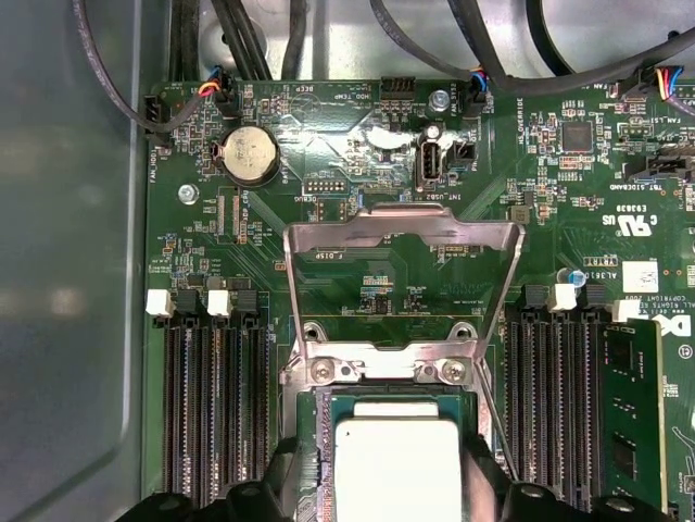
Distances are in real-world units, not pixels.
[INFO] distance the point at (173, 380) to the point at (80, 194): 7.1 centimeters
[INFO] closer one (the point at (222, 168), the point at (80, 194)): The point at (80, 194)
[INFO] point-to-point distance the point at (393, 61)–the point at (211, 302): 12.2 centimeters
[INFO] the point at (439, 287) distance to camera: 16.0 centimeters
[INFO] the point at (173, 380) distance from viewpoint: 15.6 centimeters
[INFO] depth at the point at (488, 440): 15.5 centimeters
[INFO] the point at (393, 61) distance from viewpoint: 17.8 centimeters
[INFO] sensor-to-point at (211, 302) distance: 14.2 centimeters
